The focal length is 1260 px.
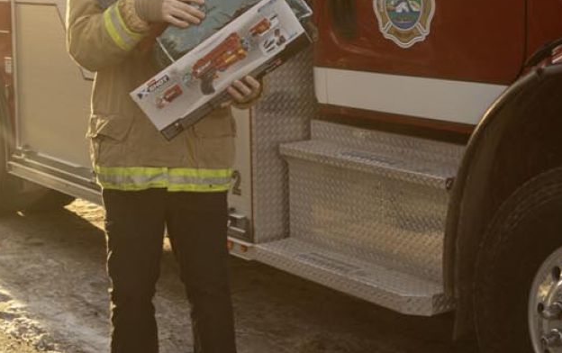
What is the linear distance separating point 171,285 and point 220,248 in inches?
90.7

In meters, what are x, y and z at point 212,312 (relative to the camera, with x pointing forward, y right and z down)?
(4.13, -0.23, 0.44)

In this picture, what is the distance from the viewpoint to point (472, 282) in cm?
419

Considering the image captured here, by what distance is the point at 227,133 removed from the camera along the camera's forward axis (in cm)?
411

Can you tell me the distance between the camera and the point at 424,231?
459cm

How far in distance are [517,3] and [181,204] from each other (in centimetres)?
130

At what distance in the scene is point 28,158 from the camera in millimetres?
7281

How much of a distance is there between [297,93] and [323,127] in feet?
0.68

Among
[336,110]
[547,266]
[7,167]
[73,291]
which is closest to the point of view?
[547,266]

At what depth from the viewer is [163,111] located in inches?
154

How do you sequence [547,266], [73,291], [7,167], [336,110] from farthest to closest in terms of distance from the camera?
[7,167] → [73,291] → [336,110] → [547,266]

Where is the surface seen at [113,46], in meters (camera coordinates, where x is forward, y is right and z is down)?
(3.88, -0.52, -0.40)

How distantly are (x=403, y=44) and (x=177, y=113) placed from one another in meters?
1.09

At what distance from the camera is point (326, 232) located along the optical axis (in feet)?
16.6

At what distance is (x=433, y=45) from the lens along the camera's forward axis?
14.8 feet

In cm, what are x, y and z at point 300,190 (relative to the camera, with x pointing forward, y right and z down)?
(519, 8, 6)

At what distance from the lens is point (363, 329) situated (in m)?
5.67

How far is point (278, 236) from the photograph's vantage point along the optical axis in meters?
5.27

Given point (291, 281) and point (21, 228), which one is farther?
point (21, 228)

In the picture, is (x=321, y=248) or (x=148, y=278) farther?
(x=321, y=248)

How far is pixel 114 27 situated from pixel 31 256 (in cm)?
338

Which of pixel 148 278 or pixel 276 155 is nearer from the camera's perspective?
pixel 148 278

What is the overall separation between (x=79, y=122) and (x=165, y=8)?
3005 millimetres
